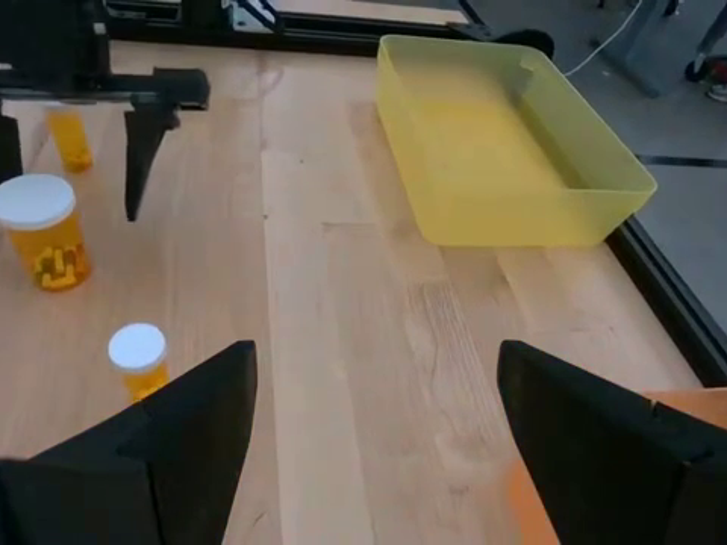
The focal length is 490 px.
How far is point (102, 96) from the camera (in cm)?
30.5
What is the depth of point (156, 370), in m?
0.245
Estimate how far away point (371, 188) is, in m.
0.439
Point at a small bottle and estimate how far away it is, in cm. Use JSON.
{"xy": [137, 345], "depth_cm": 23.7}
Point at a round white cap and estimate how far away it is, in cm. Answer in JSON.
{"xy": [32, 202], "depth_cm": 28.5}
